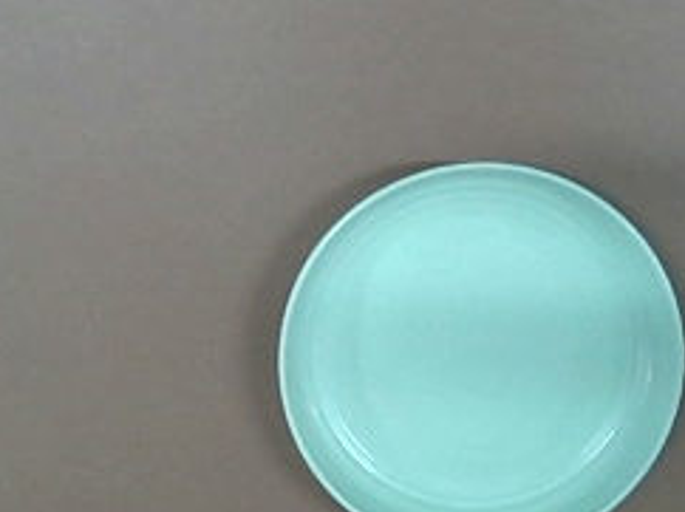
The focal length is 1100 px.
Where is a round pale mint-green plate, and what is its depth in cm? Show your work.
Location: (485, 355)
Edge pixels: (281, 360), (683, 360)
Span in the image = 683 - 281 = 402 px
Physical span ≈ 19.8 cm
Depth = focal length × physical span / span in the image = 1100 × 19.8 / 402 = 54.2 cm
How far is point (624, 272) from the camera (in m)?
0.55
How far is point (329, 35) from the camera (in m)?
0.55
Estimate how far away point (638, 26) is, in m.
0.55
